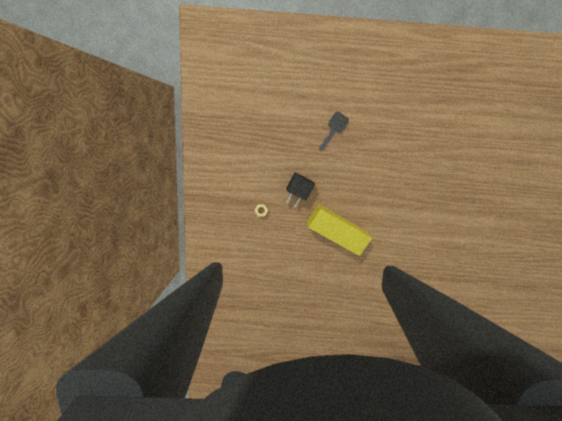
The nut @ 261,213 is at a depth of 14.8 inches.
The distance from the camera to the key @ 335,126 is 13.6 inches.
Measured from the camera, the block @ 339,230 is 14.1 inches away.
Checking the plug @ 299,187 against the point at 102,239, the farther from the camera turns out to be the point at 102,239.
